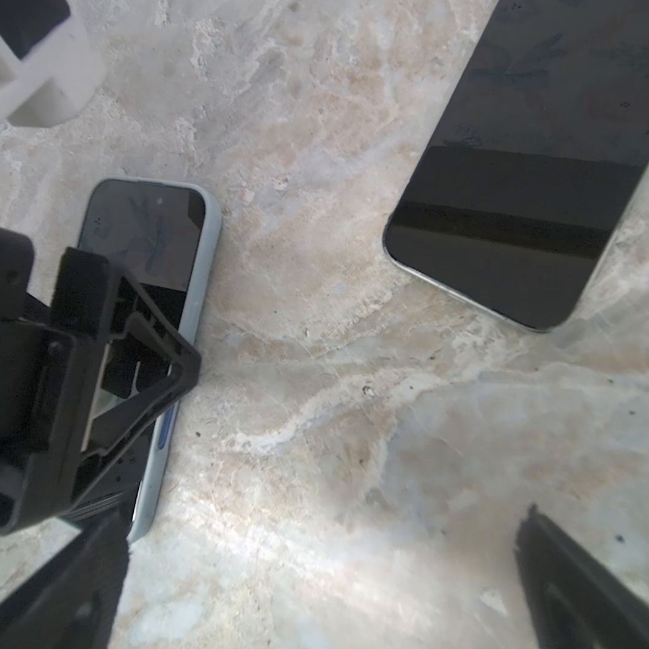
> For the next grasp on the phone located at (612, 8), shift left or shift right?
right
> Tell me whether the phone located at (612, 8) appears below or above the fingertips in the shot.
above
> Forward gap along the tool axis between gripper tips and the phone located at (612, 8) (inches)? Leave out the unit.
4.2
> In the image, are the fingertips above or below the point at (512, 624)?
above
